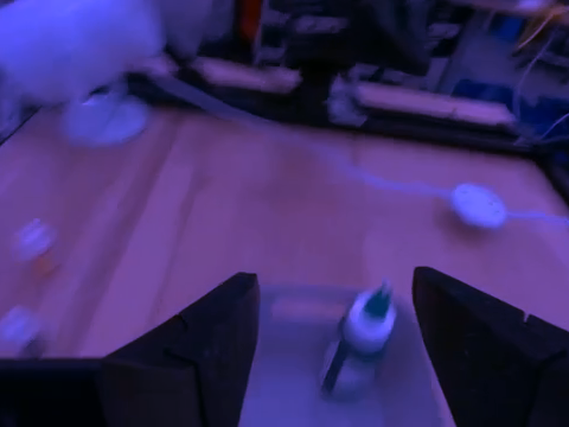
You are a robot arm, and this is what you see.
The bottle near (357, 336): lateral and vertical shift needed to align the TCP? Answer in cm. right by 2.4 / down by 9.4
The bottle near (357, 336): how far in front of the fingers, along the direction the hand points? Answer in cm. 9.7
